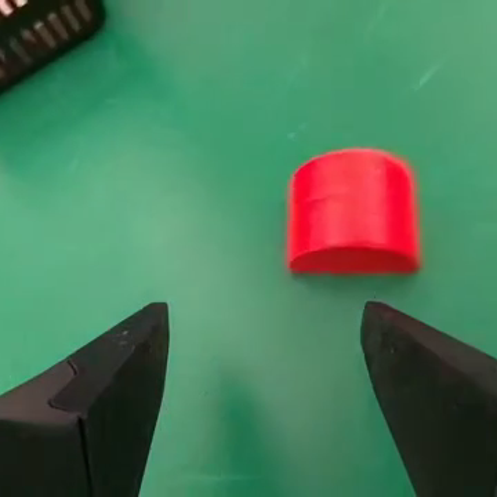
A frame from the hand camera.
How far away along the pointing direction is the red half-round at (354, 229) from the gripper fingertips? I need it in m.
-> 0.015 m.
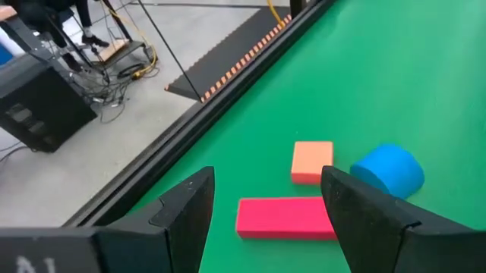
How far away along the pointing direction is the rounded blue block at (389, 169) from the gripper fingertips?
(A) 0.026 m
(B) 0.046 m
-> (B)
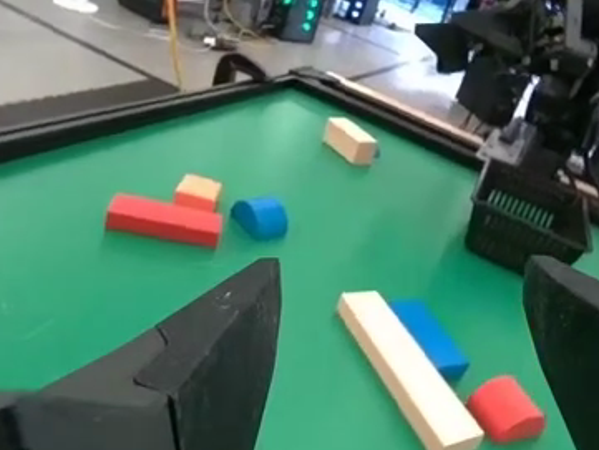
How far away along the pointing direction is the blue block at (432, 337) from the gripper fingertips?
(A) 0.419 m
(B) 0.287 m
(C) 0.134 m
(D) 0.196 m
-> (D)
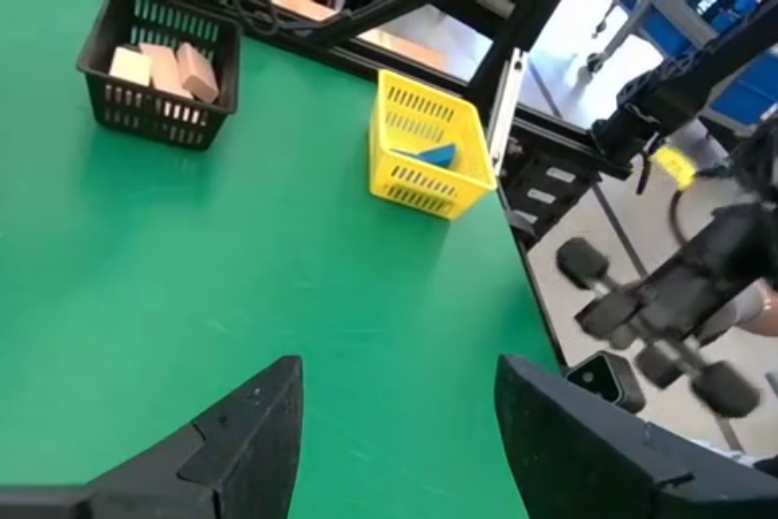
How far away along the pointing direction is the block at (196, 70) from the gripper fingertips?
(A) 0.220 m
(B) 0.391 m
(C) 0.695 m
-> (B)
